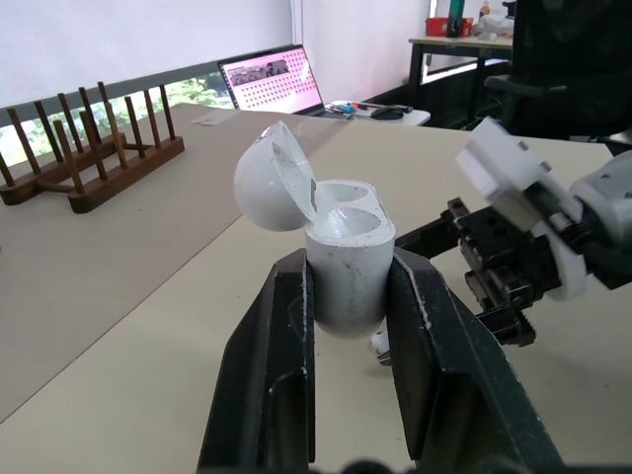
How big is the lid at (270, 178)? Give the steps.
Real size ≈ 2.1 cm
Endpoints: (253, 143), (295, 228)
Size in pixels = √((295 - 253)² + (228 - 143)²) = 95 px
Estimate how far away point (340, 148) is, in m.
0.55
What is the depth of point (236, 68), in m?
1.02
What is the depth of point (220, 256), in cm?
33.3
